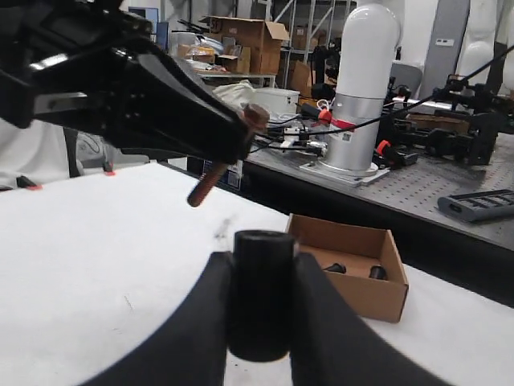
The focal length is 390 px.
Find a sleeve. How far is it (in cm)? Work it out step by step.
Position in the image: (261, 305)
Edges: (256, 362), (264, 230)
Apparent span = √((264 - 256)² + (362 - 230)²) = 132 px
Real span ≈ 3.6 cm
Distance from the camera = focal length · real span / apparent span = 390 · 3.6 / 132 = 10.6 cm
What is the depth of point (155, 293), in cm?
44.6
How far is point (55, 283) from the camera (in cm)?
44.3
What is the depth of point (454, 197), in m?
0.675
